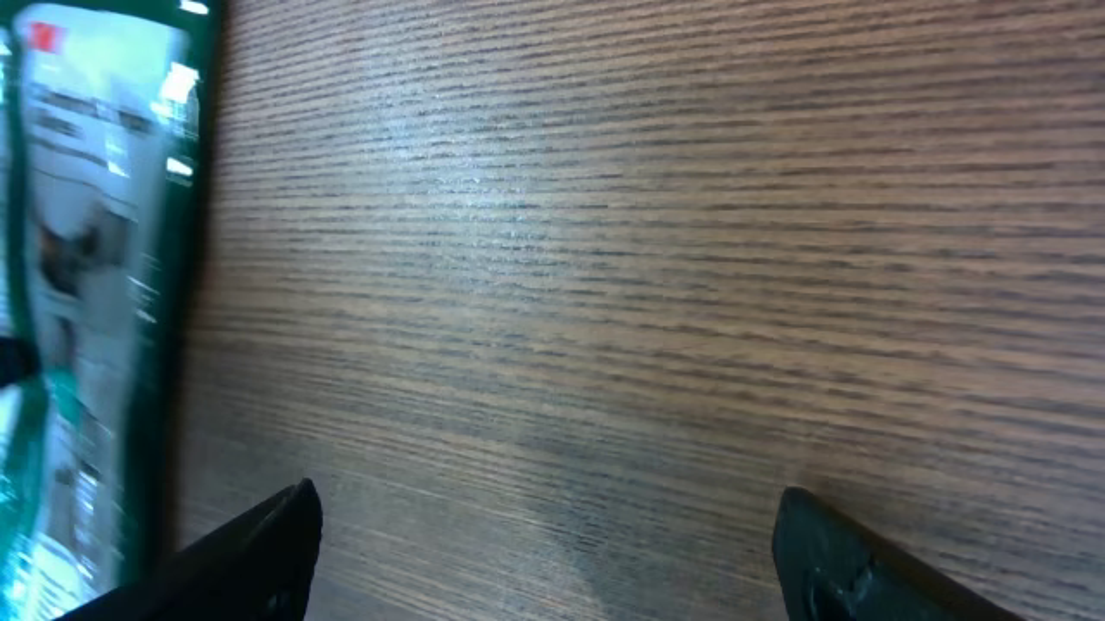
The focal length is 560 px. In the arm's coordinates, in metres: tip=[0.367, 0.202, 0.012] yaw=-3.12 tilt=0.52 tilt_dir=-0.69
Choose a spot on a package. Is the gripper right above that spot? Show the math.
Package: pixel (106, 61)
Spot straight below the gripper: (593, 465)
Gap right in the image ≈ -0.159 m
Gap up in the image ≈ 0.102 m
Image right, in the arm's axes = (cos(yaw), sin(yaw)) = (cos(-3.12), sin(-3.12)) = (-1.000, -0.022)
Image up, in the arm's axes = (-sin(yaw), cos(yaw)) = (0.022, -1.000)
Move = gap right × image right + gap up × image up = -0.159 × (-1.000, -0.022) + 0.102 × (0.022, -1.000) = (0.161, -0.099) m
New position = tip + move = (0.367, 0.202) + (0.161, -0.099) = (0.528, 0.103) m
Length of the move = √(0.161² + (-0.099)²) = 0.189 m
Lined up (within 0.02 m)? 0.189 ≥ 0.02, so no
